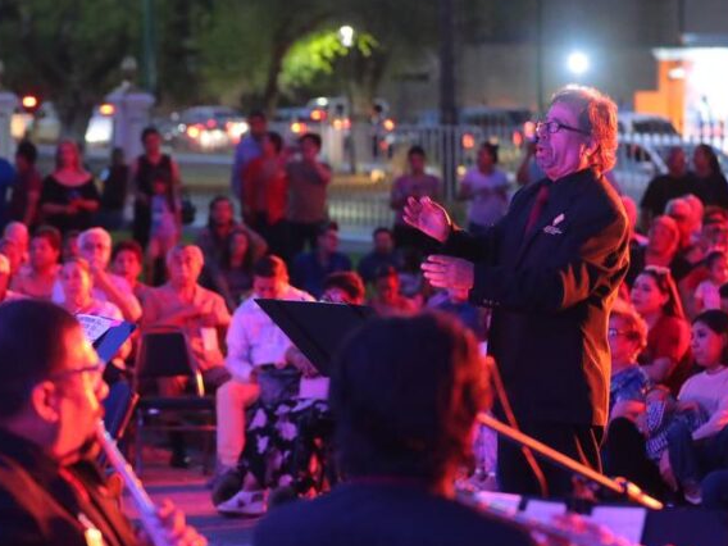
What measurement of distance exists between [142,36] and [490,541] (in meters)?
56.6

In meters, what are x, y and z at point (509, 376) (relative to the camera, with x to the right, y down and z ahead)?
(0.45, 0.32, 6.80)

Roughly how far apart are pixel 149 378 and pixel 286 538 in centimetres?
915

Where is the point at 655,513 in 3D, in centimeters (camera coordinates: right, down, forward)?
(52, 43, 389)

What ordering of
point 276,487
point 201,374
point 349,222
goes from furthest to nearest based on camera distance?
1. point 349,222
2. point 201,374
3. point 276,487

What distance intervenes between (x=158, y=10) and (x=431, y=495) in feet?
186

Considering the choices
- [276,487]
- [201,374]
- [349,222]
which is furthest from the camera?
[349,222]

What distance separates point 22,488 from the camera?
12.7ft

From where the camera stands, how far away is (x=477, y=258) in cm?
691

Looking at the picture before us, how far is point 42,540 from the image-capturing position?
3855 millimetres

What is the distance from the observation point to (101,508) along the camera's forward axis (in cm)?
409

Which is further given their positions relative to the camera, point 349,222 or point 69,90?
point 69,90

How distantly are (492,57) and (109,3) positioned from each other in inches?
538

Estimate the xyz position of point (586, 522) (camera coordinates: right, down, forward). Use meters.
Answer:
(0.39, 0.44, 3.81)

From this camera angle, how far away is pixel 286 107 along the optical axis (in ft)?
239

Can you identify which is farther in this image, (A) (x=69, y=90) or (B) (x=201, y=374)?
(A) (x=69, y=90)

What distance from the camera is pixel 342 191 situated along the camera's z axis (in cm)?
2785

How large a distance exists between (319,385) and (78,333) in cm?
720

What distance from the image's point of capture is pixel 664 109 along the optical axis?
57.1 metres

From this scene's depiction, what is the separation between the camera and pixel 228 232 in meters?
16.5

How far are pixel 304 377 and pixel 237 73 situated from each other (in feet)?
162

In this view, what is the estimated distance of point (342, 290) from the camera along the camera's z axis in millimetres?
11488

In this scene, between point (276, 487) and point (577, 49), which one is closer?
point (276, 487)
